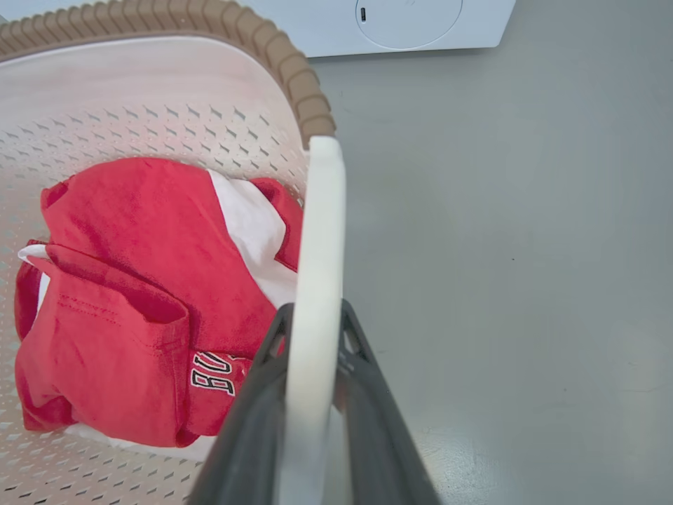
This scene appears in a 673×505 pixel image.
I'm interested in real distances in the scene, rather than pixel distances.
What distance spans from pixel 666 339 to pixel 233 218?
466mm

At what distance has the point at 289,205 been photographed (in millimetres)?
190

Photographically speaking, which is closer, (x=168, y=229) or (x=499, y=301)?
(x=168, y=229)

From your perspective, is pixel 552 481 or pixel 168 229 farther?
pixel 552 481

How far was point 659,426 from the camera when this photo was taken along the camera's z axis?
1.201 ft

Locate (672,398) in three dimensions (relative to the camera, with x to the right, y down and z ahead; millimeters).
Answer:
(352, 153, 368)

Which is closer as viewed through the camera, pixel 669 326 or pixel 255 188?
pixel 255 188

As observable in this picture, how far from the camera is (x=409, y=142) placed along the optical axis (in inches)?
18.01

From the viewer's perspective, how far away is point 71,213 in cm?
19.1

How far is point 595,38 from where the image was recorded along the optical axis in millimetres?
439

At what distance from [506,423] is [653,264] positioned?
240mm

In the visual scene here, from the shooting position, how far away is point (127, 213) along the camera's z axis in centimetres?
18.9

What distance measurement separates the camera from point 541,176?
1.399ft

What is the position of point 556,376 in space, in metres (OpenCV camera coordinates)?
(0.240, 0.137, 0.390)

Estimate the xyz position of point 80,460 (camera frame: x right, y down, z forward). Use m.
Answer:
(-0.165, 0.134, 0.202)

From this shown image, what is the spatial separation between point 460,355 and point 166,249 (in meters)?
0.35

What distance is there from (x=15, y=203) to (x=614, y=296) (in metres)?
0.57

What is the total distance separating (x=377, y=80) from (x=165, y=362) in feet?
1.47

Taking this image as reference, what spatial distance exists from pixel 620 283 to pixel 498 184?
0.17m

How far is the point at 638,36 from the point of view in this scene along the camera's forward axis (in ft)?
1.41

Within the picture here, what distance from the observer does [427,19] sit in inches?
15.52
